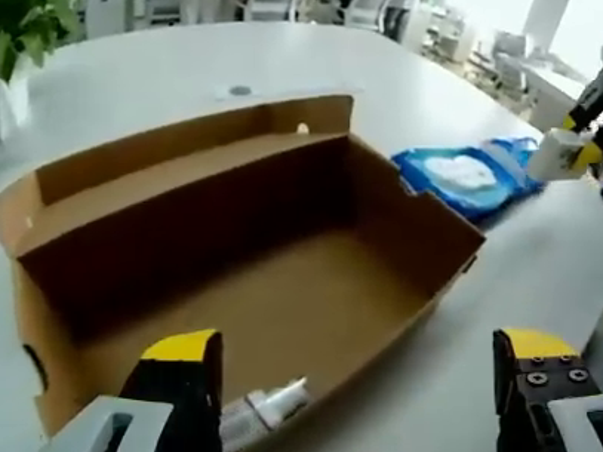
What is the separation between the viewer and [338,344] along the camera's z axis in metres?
0.225

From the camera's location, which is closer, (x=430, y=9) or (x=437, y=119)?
(x=437, y=119)

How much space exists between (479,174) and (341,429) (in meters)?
0.328

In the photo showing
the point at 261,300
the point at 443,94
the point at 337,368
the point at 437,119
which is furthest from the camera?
the point at 443,94

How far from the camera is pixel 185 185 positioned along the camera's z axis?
0.664 feet

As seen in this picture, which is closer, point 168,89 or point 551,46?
point 168,89

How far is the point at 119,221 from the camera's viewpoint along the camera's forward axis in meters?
0.182

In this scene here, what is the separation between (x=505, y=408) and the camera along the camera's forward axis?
68mm

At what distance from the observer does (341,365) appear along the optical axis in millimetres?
213

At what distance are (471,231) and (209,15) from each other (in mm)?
2957

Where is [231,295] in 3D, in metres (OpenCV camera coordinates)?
(-0.057, 0.056, 0.245)

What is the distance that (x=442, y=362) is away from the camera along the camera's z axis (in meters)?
0.223

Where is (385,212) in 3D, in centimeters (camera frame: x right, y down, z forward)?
(7.3, -1.1, 26.5)

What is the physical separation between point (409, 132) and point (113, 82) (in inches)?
22.73

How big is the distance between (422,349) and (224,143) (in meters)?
0.308

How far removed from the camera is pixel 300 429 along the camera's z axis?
0.184 m

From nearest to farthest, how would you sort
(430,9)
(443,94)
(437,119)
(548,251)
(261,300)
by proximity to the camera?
(261,300) → (548,251) → (437,119) → (443,94) → (430,9)

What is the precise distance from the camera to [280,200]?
0.889ft

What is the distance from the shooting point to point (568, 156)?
0.250 metres

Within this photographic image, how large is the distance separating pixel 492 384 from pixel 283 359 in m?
0.175

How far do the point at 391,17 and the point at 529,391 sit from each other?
384.9cm

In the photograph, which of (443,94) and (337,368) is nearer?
(337,368)

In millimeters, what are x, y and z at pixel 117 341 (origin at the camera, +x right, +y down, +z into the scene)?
(-145, 90, 201)
